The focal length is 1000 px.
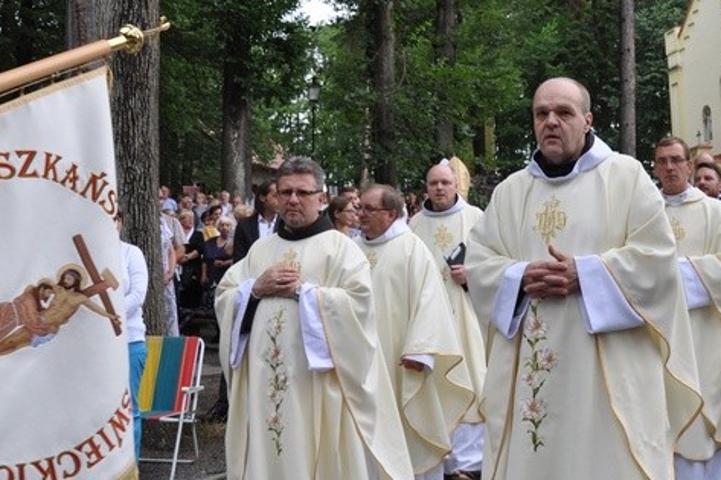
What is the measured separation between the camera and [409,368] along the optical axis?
249 inches

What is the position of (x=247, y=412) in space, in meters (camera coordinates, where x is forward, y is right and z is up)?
(5.09, -0.57, -0.87)

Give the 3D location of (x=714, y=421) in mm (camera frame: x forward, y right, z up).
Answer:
(6146, 2199, -1128)

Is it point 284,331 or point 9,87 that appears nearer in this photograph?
point 9,87

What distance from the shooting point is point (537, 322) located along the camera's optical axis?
408 centimetres

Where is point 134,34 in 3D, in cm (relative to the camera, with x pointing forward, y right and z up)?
(336, -74, 68)

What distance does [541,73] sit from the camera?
37.7m

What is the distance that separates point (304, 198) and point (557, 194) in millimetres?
1483

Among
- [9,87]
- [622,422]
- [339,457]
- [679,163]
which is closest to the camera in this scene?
[9,87]

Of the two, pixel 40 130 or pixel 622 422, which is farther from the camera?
pixel 622 422

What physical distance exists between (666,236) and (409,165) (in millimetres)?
13548

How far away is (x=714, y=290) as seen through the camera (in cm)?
621

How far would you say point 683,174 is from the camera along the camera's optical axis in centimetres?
662

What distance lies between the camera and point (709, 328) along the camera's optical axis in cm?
638

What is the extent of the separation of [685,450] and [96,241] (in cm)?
424

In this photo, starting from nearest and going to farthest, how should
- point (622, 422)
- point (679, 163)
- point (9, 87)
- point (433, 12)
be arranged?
point (9, 87)
point (622, 422)
point (679, 163)
point (433, 12)

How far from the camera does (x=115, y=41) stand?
3.31 m

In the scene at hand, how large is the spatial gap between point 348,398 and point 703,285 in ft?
8.36

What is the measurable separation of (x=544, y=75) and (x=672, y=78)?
882 centimetres

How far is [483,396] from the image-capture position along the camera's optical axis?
14.0ft

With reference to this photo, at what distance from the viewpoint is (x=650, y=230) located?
13.2 feet

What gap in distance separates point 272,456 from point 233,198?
1185cm

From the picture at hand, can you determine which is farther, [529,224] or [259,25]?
[259,25]
